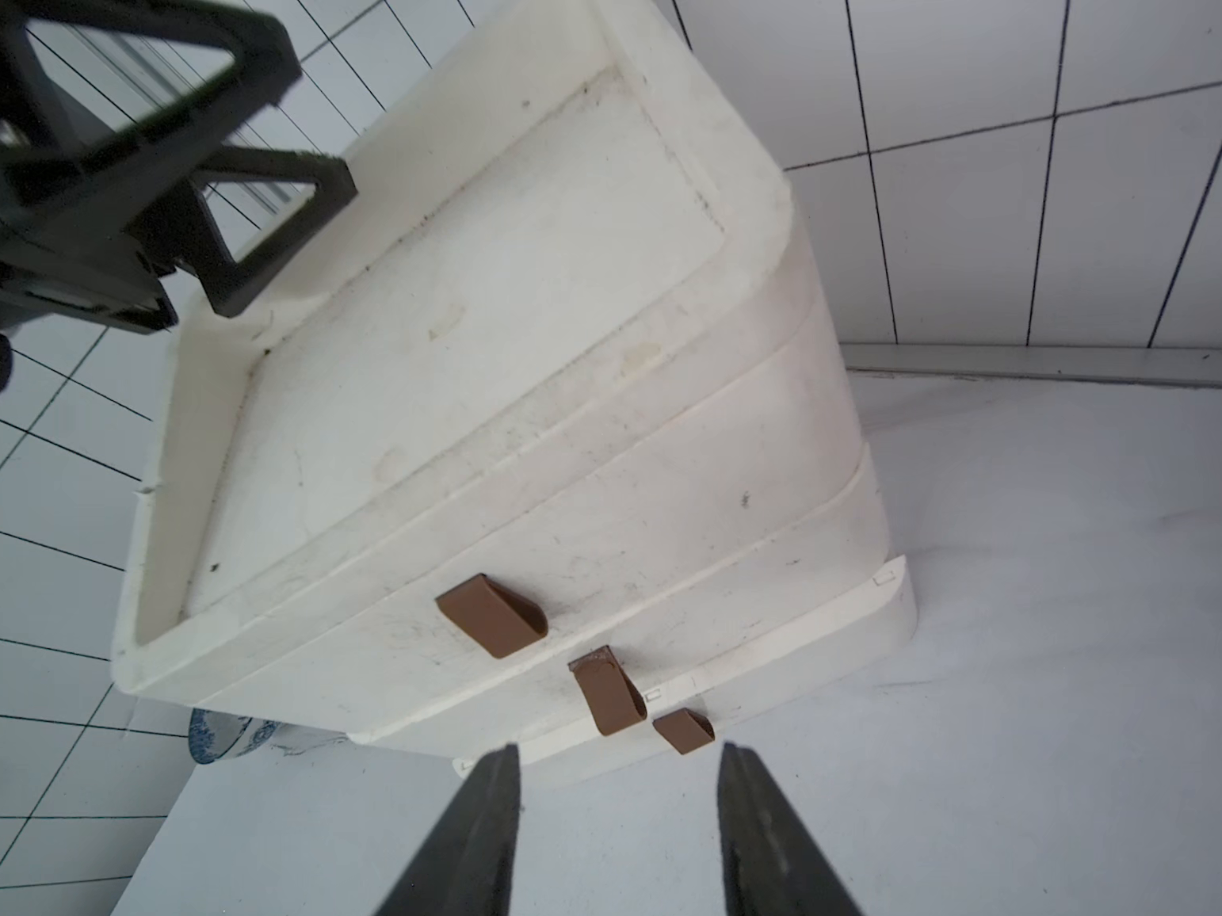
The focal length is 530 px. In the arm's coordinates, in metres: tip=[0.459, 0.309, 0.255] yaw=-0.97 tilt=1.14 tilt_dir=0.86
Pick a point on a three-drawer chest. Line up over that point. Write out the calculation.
Three-drawer chest: at (616, 509)
Going straight down, the gripper lands at: (846, 844)
Offset right in the image ~ -0.016 m
Offset up in the image ~ 0.072 m
Image right, in the arm's axes = (cos(yaw), sin(yaw)) = (cos(-0.97), sin(-0.97)) = (0.565, -0.825)
Image up, in the arm's axes = (-sin(yaw), cos(yaw)) = (0.825, 0.565)
Move = offset right * image right + offset up * image up = -0.016 * (0.565, -0.825) + 0.072 * (0.825, 0.565) = (0.050, 0.054) m
Goal = tip + move = (0.459, 0.309) + (0.050, 0.054) = (0.509, 0.363) m
Distance to move = sqrt(0.050**2 + 0.054**2) = 0.074 m
Lined up already (within 0.02 m)? 0.074 >= 0.02, so no
